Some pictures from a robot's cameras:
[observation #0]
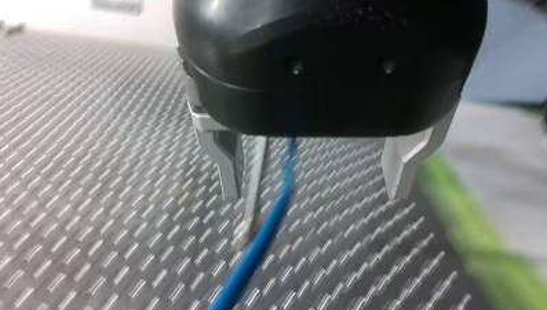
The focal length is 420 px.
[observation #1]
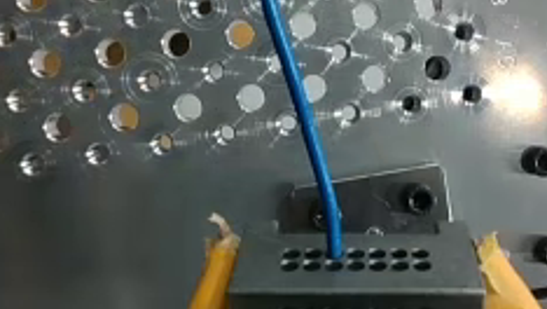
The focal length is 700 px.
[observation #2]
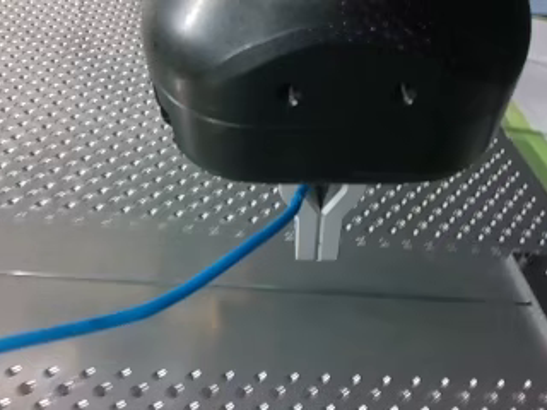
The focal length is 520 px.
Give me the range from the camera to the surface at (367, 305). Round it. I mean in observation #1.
4 inches
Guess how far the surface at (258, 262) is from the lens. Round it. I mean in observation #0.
10 inches
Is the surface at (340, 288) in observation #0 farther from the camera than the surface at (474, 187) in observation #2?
no
